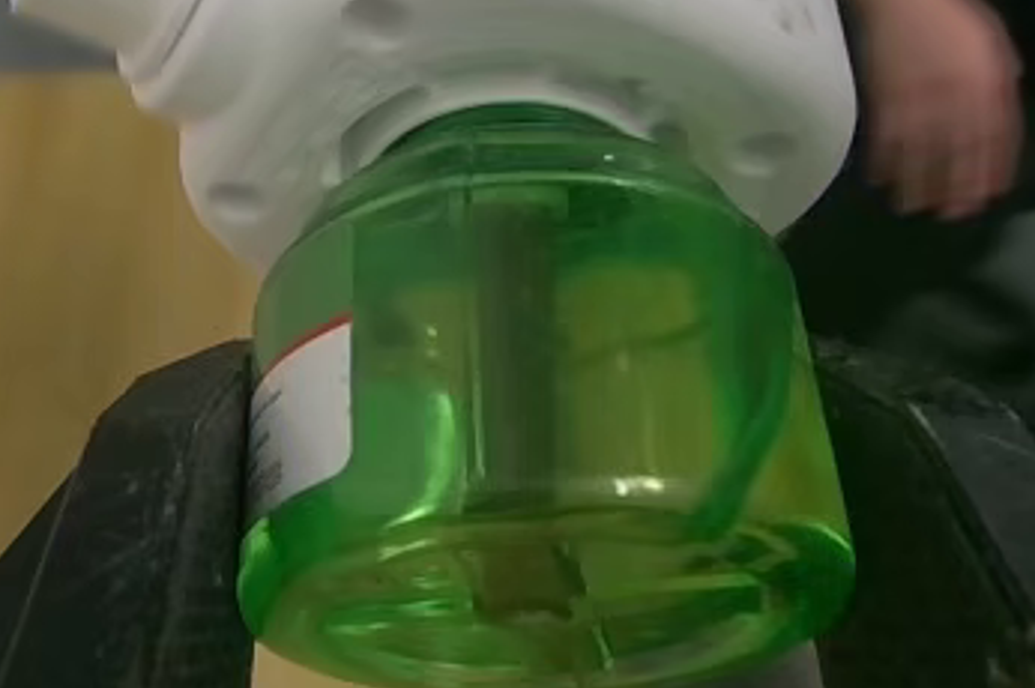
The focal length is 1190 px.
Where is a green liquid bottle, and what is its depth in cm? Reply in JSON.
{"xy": [548, 477], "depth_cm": 6.4}
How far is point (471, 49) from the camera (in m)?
0.080
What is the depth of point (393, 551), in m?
0.065
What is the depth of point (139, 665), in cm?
5.9
